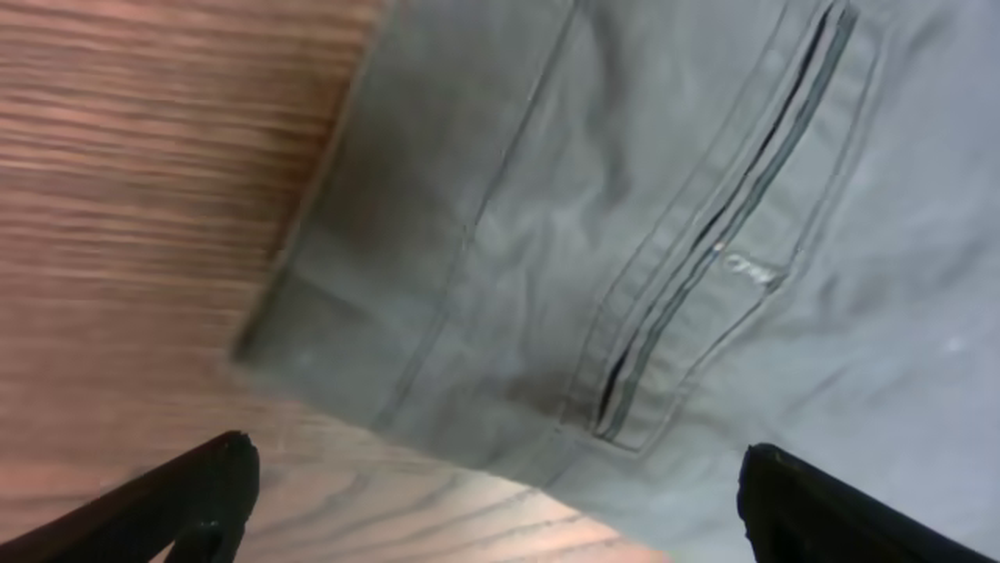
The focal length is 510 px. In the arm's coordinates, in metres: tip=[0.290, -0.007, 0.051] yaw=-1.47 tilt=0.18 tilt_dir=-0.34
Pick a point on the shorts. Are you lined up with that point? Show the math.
Shorts: at (657, 221)
Spot straight below the gripper: (483, 334)
Offset right in the image ≈ 0.051 m
Offset up in the image ≈ 0.035 m
Image right, in the arm's axes = (cos(yaw), sin(yaw)) = (cos(-1.47), sin(-1.47)) = (0.101, -0.995)
Image up, in the arm's axes = (-sin(yaw), cos(yaw)) = (0.995, 0.101)
Move = offset right × image right + offset up × image up = 0.051 × (0.101, -0.995) + 0.035 × (0.995, 0.101) = (0.040, -0.047) m
Target = tip + move = (0.290, -0.007) + (0.040, -0.047) = (0.330, -0.054) m
Length of the move = √(0.040² + (-0.047)²) = 0.062 m
Lined up (within 0.02 m)? 0.062 ≥ 0.02, so no
